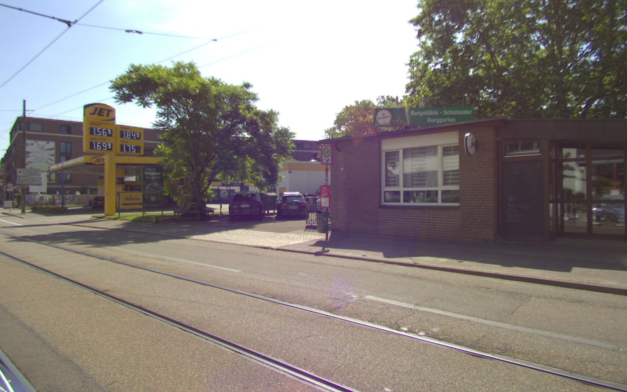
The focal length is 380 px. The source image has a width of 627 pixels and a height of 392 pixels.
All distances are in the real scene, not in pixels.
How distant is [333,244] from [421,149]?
4291 mm

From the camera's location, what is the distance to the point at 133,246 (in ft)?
40.0

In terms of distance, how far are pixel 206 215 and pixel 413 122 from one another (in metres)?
14.8

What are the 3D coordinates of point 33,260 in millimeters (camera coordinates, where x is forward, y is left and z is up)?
(9326, 6896, -1536)

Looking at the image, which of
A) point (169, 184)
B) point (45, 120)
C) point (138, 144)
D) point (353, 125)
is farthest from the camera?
point (45, 120)

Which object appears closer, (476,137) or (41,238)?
(476,137)

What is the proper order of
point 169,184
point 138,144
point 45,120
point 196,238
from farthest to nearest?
1. point 45,120
2. point 138,144
3. point 169,184
4. point 196,238

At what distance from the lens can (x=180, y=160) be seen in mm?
27416

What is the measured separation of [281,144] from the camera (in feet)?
84.0

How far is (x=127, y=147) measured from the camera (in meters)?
28.5

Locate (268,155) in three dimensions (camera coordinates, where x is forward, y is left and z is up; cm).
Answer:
(2339, 277, 245)

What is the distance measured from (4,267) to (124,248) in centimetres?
349

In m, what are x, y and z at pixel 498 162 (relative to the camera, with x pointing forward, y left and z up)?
(10.92, -5.24, 0.94)

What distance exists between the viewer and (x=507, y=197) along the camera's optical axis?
10.9m

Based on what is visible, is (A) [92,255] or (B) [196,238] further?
(B) [196,238]

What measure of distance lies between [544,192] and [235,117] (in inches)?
775

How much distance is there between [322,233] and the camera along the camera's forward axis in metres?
12.5

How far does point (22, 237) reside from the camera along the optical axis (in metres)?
15.3

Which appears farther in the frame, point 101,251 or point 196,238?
point 196,238

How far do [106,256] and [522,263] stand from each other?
33.1ft

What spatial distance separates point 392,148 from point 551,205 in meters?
4.91

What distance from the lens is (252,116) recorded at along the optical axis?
852 inches

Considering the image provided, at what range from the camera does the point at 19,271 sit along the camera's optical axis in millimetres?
7866
